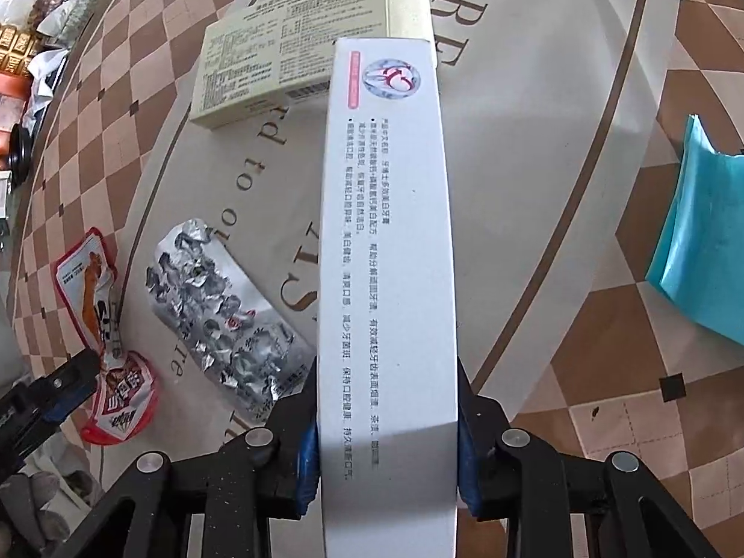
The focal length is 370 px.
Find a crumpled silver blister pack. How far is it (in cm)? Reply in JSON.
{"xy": [221, 327], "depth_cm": 21.4}
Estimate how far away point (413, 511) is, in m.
0.082
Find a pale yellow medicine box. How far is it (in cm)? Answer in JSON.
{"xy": [305, 50], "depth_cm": 18.8}
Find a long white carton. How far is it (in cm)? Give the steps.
Location: (389, 297)
Edges: (318, 341), (456, 341)
Apparent size = 456 - 318 = 138 px
Real size ≈ 3.6 cm
Depth = focal length * real size / apparent size = 370 * 3.6 / 138 = 9.7 cm
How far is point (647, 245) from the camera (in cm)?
15.9
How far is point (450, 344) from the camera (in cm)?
9.4
